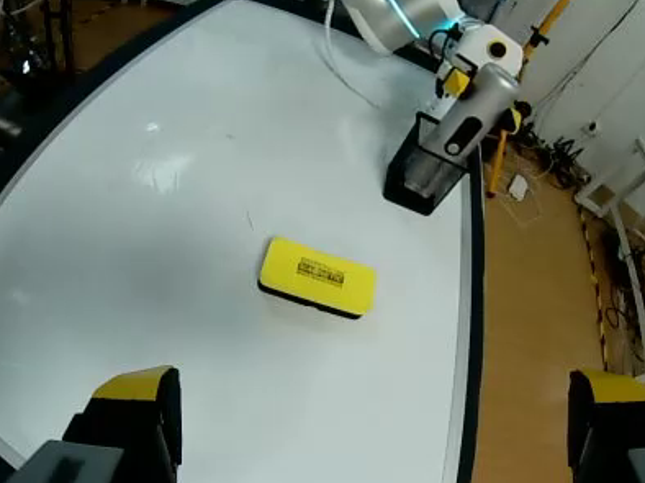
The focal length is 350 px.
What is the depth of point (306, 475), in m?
0.233
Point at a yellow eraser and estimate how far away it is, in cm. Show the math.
Location: (306, 275)
Edges: (263, 261), (372, 297)
Size in the image = sqrt((372 - 263)^2 + (297 - 261)^2) = 115 px
True size: about 11.0 cm
Distance = focal length * true size / size in the image = 350 * 11.0 / 115 = 33.5 cm
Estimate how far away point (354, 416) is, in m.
0.280
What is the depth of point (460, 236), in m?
0.462
